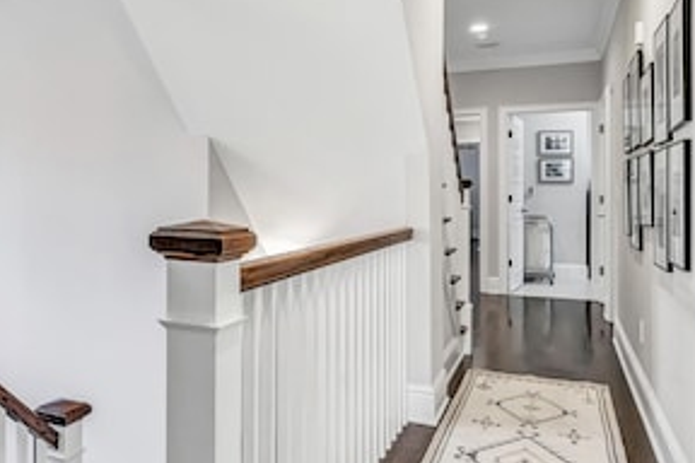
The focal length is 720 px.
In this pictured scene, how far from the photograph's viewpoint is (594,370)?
461 centimetres

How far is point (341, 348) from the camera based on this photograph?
7.57 ft

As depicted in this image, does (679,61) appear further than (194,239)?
Yes

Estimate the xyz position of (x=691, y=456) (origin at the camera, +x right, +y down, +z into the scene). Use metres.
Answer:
(1.04, 0.71, 2.55)

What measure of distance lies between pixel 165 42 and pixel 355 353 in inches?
66.3

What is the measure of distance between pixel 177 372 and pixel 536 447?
7.20ft

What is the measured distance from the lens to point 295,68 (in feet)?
10.4

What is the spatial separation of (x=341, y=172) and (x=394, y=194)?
277mm

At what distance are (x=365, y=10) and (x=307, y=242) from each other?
1492 millimetres

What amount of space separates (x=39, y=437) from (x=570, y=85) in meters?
6.12

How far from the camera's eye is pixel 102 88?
3.83 metres

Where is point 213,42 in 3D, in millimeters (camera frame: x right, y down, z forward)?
(-606, -844, 3129)

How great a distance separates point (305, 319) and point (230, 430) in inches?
23.0

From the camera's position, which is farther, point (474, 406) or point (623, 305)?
point (623, 305)

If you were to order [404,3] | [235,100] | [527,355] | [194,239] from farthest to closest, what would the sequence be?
[527,355] → [235,100] → [404,3] → [194,239]

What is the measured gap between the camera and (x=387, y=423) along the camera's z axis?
3.01 m

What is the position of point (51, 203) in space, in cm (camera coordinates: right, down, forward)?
(-175, -16, 397)

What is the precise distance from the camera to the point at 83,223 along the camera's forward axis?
154 inches

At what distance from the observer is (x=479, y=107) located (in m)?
7.53

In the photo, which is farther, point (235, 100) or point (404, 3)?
point (235, 100)

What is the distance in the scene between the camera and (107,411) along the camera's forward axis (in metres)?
3.92

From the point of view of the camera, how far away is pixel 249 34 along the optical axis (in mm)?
3062

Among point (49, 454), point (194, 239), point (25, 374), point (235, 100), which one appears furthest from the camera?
point (25, 374)
